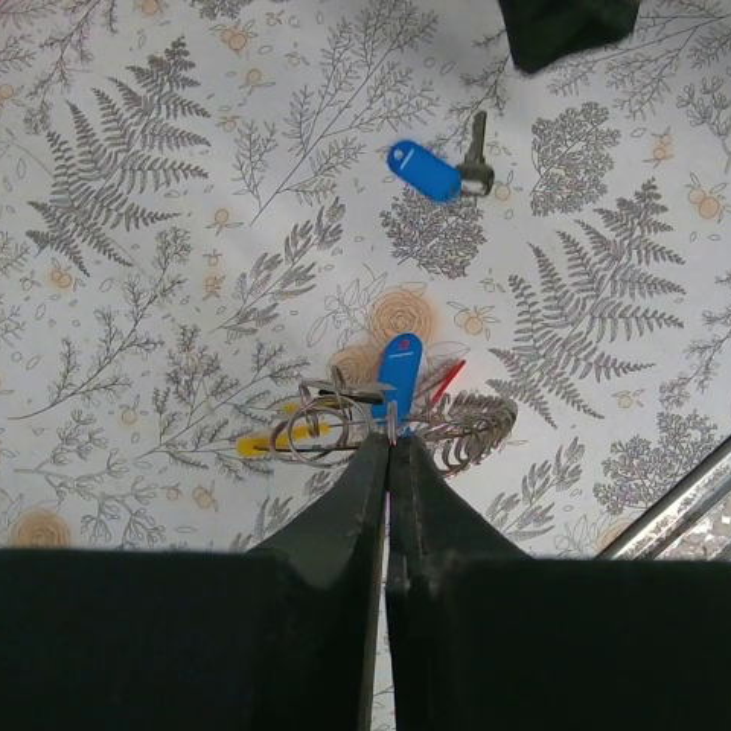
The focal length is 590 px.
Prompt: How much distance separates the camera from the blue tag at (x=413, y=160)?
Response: 347 millimeters or so.

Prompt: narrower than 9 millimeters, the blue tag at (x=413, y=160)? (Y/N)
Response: N

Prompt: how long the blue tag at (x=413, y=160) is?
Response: It comes to about 50 millimeters.

